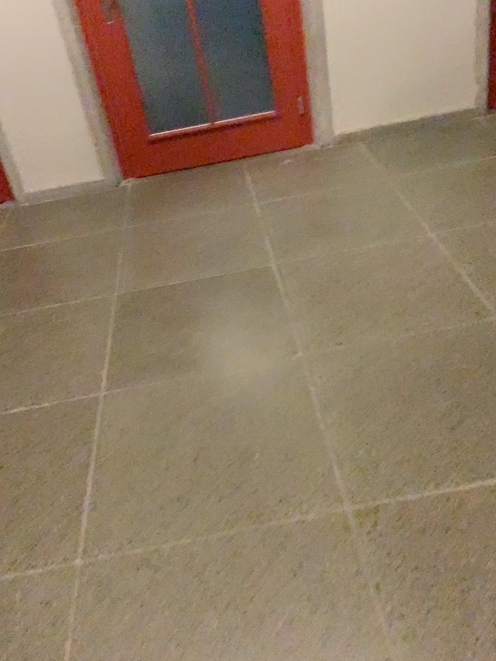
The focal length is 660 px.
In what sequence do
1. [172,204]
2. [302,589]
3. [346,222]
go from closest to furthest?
[302,589], [346,222], [172,204]

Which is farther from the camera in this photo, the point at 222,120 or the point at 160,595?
the point at 222,120

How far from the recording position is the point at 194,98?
374 cm

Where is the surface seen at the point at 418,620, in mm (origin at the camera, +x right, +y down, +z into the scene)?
(362, 616, 1426)

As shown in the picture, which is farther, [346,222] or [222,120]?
[222,120]

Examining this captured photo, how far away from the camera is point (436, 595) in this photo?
57.7 inches

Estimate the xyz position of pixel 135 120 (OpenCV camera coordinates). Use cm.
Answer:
(-64, -120, 374)

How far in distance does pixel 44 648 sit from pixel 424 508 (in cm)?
94

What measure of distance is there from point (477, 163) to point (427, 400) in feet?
6.06

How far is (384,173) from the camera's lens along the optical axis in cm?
345

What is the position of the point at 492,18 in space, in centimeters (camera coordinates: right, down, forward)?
(137, -175, 362)

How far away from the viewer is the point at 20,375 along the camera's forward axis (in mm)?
2433

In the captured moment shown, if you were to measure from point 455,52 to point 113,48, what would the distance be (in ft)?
6.28

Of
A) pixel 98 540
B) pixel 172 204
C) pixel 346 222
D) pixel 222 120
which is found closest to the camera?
pixel 98 540

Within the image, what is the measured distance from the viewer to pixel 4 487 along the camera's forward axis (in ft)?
6.42

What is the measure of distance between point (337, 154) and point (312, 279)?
1381 millimetres

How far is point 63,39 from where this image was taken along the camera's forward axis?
3438 millimetres

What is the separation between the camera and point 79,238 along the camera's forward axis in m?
3.36

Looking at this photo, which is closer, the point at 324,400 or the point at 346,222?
the point at 324,400

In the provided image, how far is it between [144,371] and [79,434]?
1.08 ft

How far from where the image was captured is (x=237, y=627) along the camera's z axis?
1481 millimetres

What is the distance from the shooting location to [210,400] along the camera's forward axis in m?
2.14

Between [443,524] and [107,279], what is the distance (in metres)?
1.85
